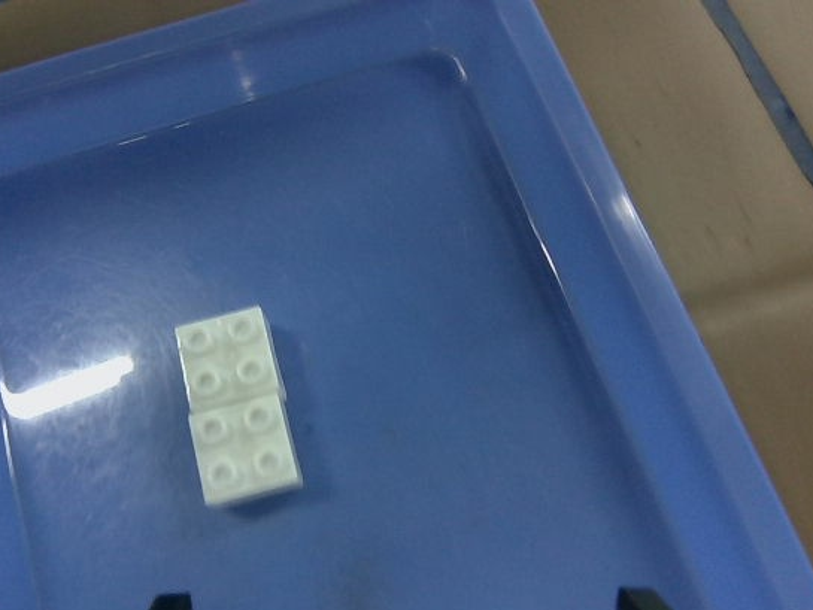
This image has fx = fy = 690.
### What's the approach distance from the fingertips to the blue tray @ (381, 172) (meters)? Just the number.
0.139

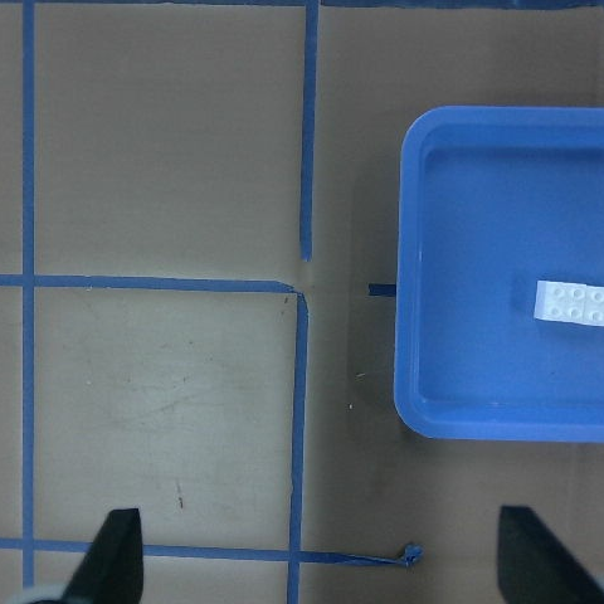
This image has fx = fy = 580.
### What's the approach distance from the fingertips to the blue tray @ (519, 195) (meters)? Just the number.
0.347

